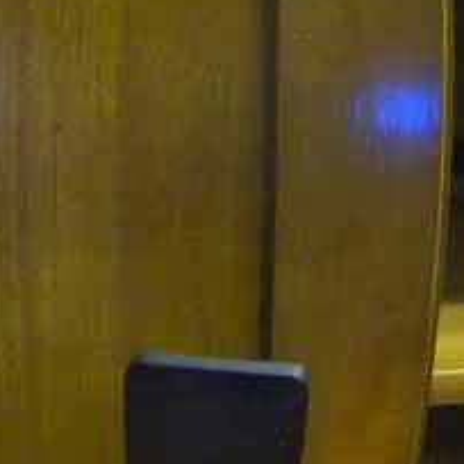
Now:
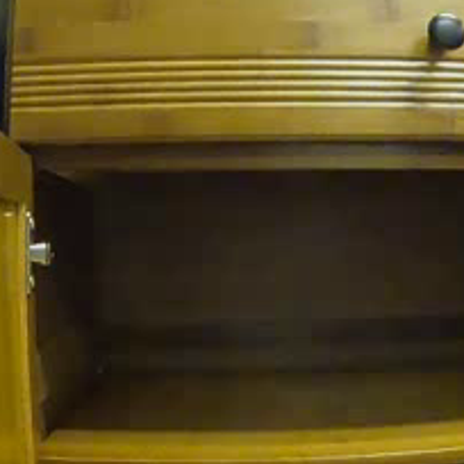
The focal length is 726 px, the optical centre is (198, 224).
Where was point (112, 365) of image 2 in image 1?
out of view
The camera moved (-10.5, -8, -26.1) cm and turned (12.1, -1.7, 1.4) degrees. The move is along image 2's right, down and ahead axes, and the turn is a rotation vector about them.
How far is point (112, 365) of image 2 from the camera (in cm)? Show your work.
In image 1: out of view, so can't triangulate
Depth ≈ 77.6 cm
